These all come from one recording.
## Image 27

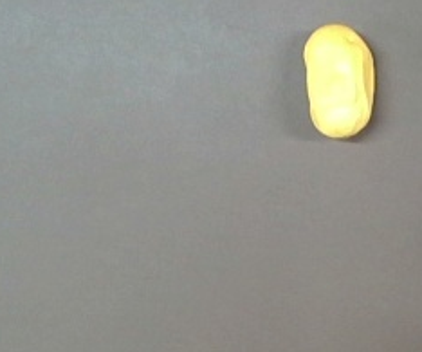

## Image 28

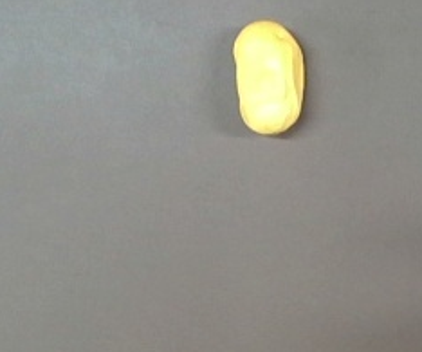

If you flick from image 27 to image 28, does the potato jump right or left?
left
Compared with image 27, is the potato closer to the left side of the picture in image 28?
yes
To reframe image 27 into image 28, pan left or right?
right
